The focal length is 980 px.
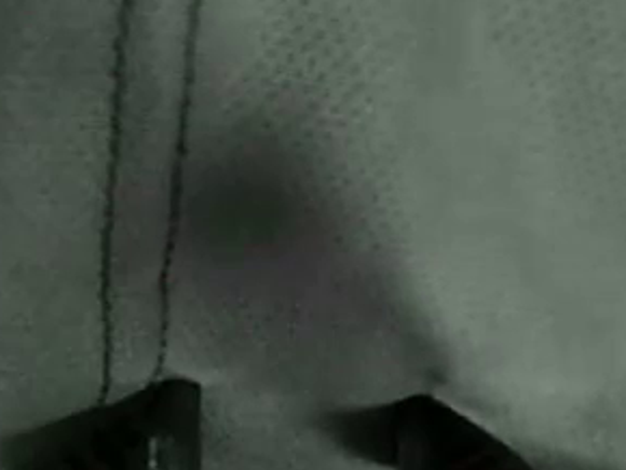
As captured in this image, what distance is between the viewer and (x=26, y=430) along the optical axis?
0.12m

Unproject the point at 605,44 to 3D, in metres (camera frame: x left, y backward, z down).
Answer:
(-0.031, -0.107, -0.020)

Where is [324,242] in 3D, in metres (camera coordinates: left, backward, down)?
(-0.001, -0.113, 0.001)

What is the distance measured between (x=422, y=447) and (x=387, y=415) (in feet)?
0.04

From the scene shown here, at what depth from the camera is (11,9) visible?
0.10 m

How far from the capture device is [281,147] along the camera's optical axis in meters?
0.11

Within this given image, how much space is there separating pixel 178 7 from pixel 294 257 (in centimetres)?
3.2

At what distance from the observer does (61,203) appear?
0.350 ft

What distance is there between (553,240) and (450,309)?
1.5 centimetres

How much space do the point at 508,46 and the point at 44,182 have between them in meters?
0.05

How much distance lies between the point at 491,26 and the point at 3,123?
0.172ft

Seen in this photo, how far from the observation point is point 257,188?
0.11m

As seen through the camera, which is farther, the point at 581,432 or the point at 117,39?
the point at 581,432

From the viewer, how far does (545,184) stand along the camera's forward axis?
115 millimetres

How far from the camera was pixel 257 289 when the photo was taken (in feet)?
0.38

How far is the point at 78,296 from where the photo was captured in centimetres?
11.2

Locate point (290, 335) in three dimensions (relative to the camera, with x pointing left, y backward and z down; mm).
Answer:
(3, -120, 12)

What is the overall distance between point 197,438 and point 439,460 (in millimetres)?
29

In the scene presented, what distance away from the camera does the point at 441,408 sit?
124mm
